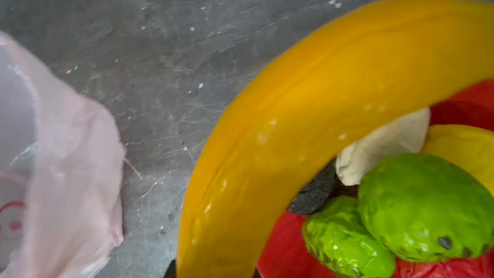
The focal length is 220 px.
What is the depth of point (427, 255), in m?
0.133
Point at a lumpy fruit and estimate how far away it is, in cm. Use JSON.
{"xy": [387, 143], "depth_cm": 18.5}
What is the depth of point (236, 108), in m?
0.062
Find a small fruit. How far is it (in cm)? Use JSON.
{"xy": [480, 160], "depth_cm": 16.4}
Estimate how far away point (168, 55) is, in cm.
30.0
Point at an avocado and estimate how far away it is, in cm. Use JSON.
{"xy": [313, 196], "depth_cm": 20.8}
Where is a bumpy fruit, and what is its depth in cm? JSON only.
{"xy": [428, 205], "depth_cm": 13.1}
